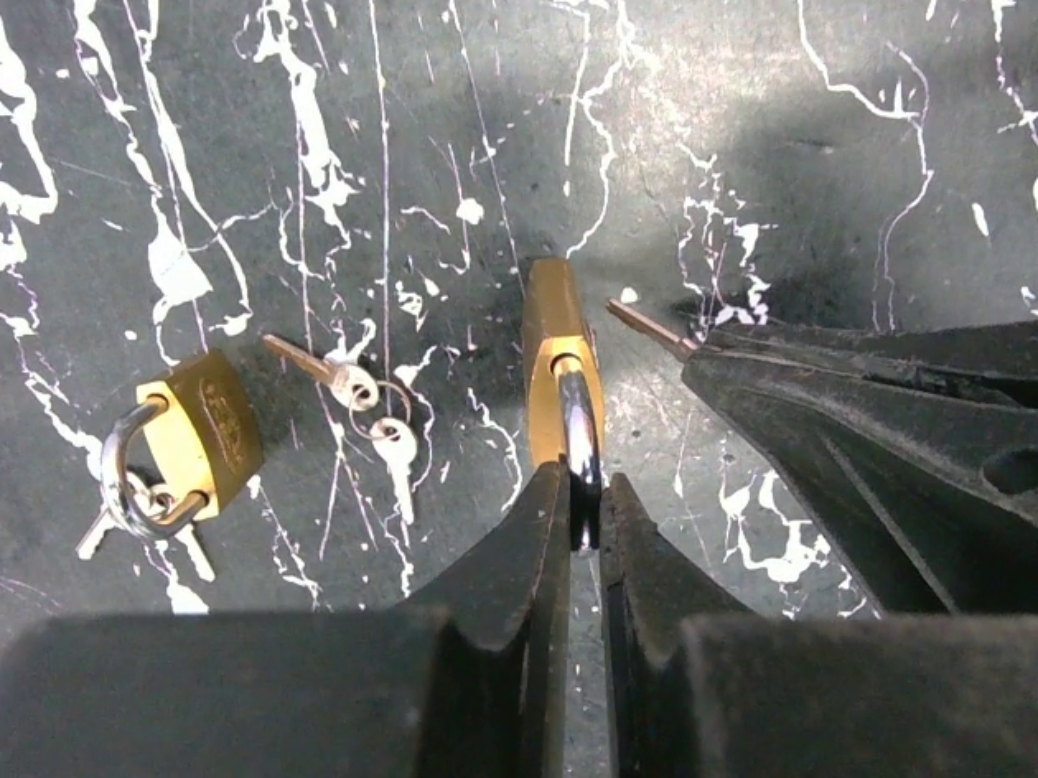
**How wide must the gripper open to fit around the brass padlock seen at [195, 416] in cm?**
3.6 cm

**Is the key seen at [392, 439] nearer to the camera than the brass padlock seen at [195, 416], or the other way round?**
the brass padlock

